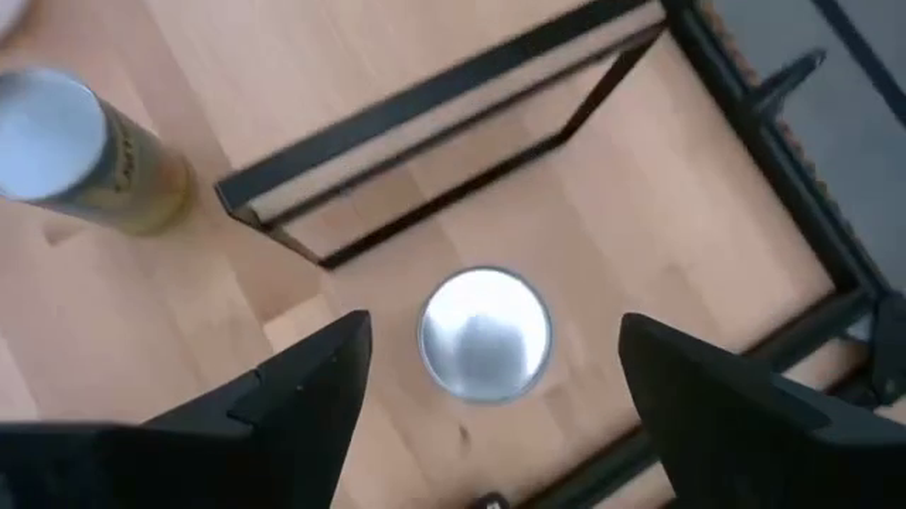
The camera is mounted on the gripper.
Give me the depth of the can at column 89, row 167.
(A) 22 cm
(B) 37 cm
A
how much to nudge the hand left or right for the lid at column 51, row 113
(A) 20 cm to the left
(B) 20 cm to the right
A
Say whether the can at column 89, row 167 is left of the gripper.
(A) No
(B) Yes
B
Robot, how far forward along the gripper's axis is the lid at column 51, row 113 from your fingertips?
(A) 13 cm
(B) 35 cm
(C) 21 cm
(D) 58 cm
A
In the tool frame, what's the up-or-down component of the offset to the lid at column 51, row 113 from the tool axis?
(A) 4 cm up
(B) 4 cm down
A
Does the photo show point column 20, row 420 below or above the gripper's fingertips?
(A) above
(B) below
B
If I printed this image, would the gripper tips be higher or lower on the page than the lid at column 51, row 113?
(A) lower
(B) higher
A
